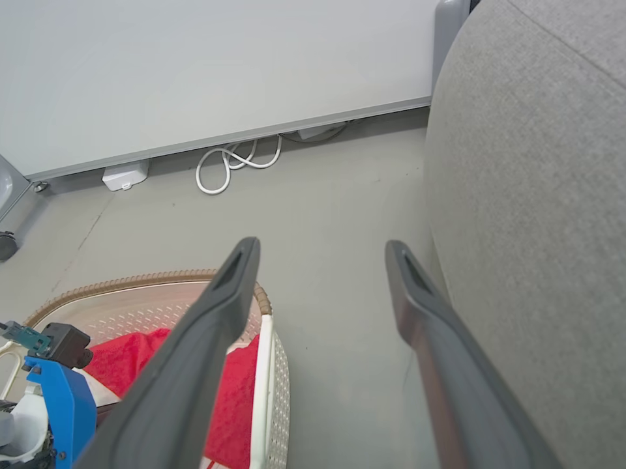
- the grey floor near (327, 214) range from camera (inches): 22.3
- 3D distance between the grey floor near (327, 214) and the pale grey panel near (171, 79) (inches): 14.4
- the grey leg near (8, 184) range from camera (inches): 27.7
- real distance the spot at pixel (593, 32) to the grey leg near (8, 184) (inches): 38.9
